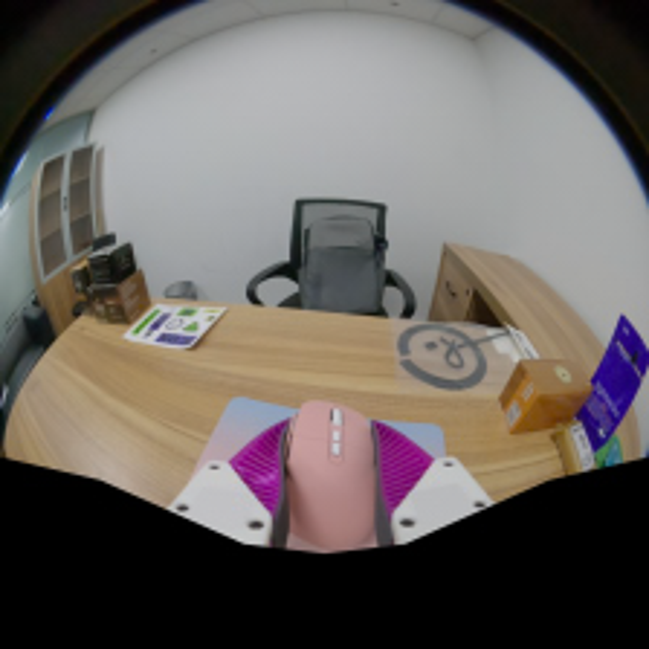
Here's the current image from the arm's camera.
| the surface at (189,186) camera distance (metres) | 1.457 |
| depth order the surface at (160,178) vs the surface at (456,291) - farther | surface at (160,178) |
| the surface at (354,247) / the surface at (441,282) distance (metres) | 0.466 |
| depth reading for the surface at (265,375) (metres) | 0.348 |
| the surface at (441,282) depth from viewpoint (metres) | 1.118 |
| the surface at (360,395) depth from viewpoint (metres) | 0.321 |
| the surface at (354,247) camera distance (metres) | 1.005 |
